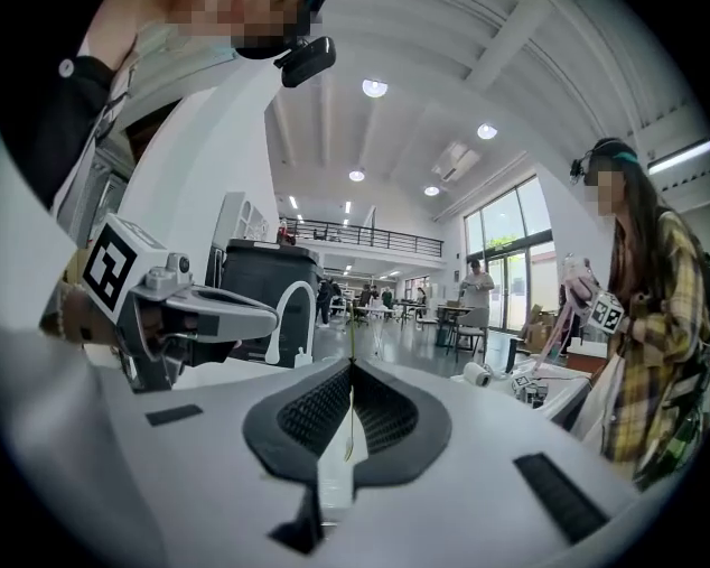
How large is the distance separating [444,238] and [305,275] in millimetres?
6848

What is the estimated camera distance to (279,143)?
430.5 centimetres

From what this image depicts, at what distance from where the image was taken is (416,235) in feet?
20.438

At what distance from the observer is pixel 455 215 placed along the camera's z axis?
572.0 centimetres

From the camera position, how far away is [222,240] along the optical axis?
1.609 metres

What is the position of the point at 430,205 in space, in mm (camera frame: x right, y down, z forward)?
(3186, -3284, 6360)

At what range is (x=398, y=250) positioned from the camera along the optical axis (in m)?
6.162

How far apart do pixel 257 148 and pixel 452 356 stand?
4.482 m

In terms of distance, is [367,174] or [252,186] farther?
[367,174]

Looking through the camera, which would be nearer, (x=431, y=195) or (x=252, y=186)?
(x=252, y=186)

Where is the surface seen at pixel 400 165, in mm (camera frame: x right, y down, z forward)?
(1533, -3983, 4860)

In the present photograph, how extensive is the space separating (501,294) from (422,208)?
4352 millimetres

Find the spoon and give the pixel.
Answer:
[349, 449]

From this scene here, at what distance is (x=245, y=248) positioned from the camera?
742 millimetres

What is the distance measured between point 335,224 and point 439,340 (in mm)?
5431

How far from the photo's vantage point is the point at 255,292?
78.9cm

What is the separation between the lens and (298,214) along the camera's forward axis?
20.628ft

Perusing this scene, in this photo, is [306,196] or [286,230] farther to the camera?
[306,196]
